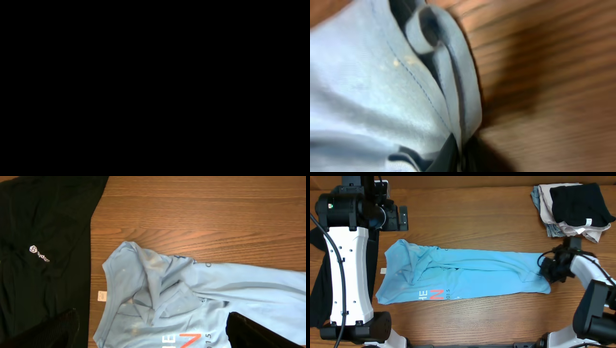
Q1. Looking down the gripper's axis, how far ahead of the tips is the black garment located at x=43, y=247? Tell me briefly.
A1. The black garment located at x=43, y=247: 294 mm.

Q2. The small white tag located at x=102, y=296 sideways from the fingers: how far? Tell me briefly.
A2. Roughly 135 mm left.

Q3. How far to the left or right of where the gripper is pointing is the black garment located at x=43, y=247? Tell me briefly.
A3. Looks like 279 mm left.

